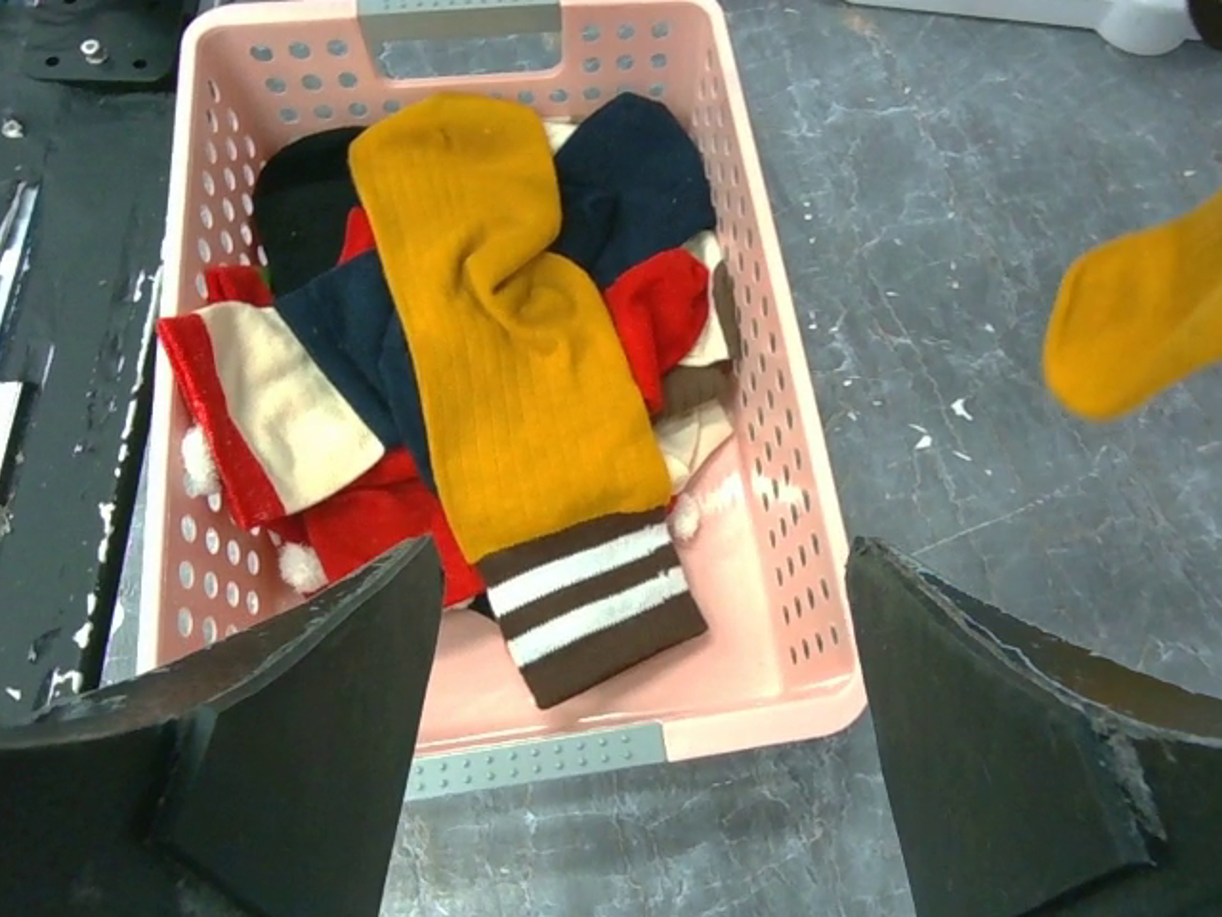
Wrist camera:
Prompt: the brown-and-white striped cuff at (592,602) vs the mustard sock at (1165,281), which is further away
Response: brown-and-white striped cuff

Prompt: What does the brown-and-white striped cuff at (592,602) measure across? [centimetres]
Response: 7.1

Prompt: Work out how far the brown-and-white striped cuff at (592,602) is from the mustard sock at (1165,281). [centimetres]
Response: 20.9

